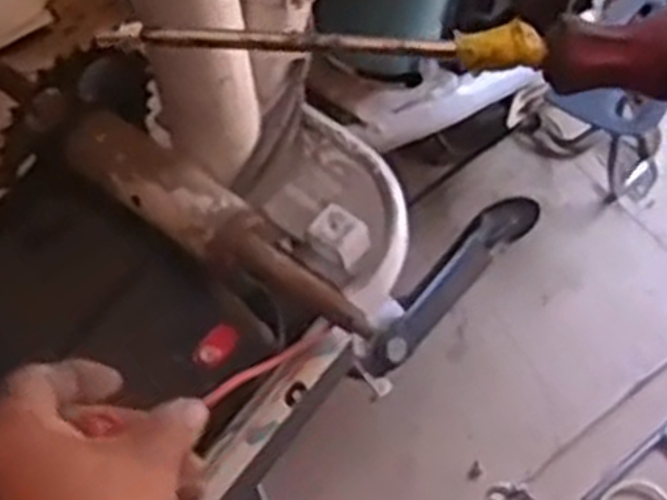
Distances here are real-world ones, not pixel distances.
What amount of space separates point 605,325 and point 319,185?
40.8cm

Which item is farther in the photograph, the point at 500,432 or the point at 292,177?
the point at 500,432

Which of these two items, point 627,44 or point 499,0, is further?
point 499,0

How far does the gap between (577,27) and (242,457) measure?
333mm

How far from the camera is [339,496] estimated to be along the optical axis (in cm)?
86.6

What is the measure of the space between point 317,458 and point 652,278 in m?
0.341

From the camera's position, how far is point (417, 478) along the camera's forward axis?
0.866m

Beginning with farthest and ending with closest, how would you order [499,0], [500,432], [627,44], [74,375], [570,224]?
[570,224]
[500,432]
[499,0]
[74,375]
[627,44]

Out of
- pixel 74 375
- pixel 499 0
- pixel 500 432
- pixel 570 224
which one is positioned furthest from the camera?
pixel 570 224

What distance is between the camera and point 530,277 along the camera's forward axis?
97.4 centimetres

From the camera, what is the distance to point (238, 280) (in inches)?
24.18

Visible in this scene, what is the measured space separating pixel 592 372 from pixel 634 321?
65mm

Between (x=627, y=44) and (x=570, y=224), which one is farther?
(x=570, y=224)

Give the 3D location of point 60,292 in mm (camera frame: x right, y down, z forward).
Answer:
(-144, 23, 598)

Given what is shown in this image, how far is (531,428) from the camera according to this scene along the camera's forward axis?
2.866ft

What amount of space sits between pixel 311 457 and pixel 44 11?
560 mm

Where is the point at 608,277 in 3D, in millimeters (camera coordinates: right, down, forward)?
(249, 25, 973)

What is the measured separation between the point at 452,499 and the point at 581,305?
8.78 inches

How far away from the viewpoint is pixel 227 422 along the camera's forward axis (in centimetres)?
57.2

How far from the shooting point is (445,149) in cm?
84.7

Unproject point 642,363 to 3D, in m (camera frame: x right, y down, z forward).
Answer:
(0.263, 0.096, 0.909)

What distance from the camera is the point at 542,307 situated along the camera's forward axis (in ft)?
3.163

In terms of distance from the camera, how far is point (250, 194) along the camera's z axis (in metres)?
0.639
